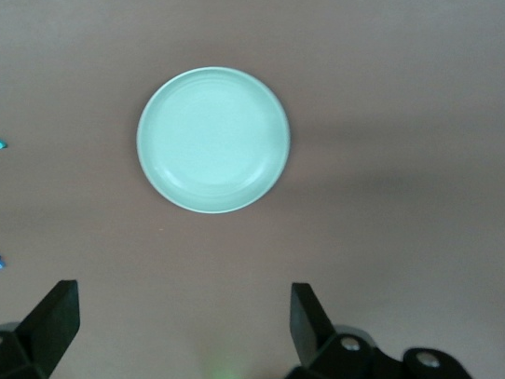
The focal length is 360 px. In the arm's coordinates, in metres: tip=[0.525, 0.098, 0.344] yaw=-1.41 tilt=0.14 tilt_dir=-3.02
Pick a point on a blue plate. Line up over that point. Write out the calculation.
Blue plate: pixel (214, 135)
Spot straight below the gripper: (202, 140)
Error right in the picture ≈ 0.016 m
Error up in the picture ≈ 0.007 m
Picture right, in the arm's axes = (cos(yaw), sin(yaw)) = (cos(-1.41), sin(-1.41)) = (0.160, -0.987)
Picture up, in the arm's axes = (-sin(yaw), cos(yaw)) = (0.987, 0.160)
Move = error right × picture right + error up × picture up = 0.016 × (0.160, -0.987) + 0.007 × (0.987, 0.160) = (0.009, -0.015) m
Target = tip + move = (0.525, 0.098) + (0.009, -0.015) = (0.534, 0.083) m
Length of the move = √(0.009² + (-0.015)²) = 0.017 m
Lined up to begin with (within 0.02 m)? 0.017 < 0.02, so yes
